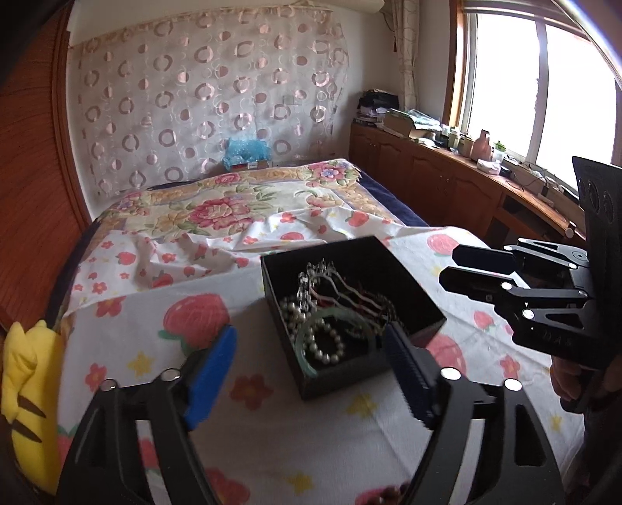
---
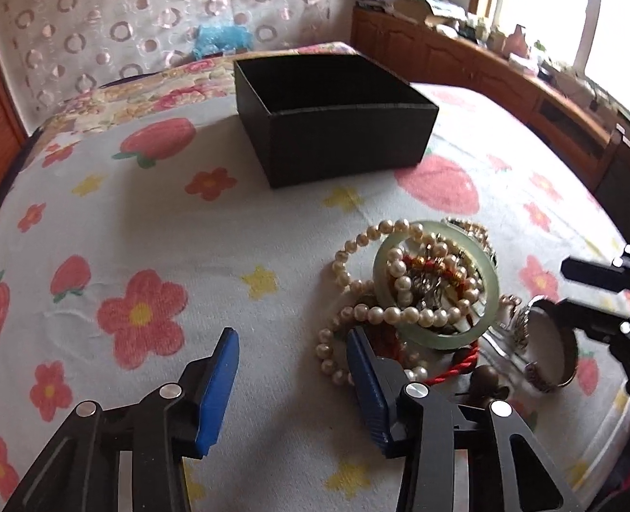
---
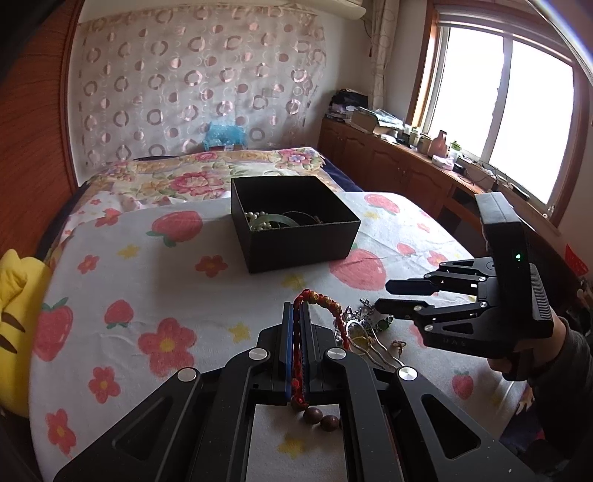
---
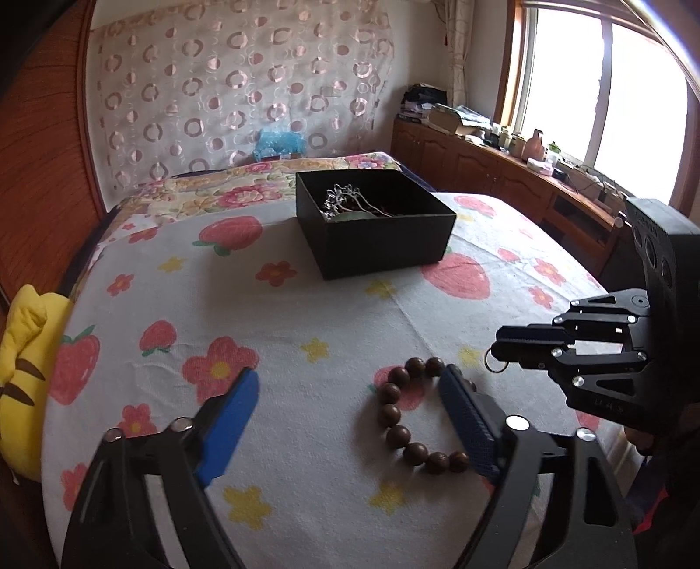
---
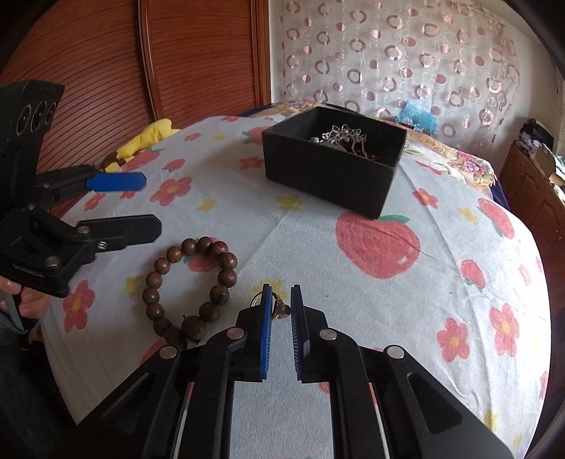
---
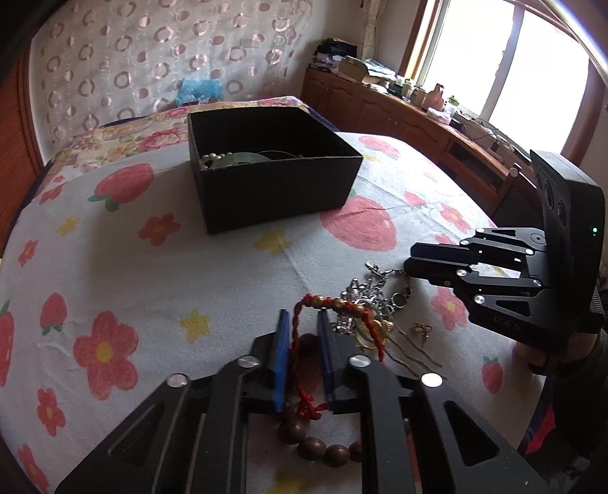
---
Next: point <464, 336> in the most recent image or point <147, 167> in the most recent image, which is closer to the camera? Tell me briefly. The nearer one is point <464, 336> in the most recent image.
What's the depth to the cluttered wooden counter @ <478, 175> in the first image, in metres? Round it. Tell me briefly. I'd estimate 1.03m.
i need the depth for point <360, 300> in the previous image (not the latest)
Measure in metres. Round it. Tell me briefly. It's 0.14m away.
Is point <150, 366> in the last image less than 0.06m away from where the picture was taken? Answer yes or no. No
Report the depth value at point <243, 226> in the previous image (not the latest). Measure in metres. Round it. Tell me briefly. Its depth is about 0.19m.
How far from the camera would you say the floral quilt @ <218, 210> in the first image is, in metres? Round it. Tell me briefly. It's about 0.97m away.
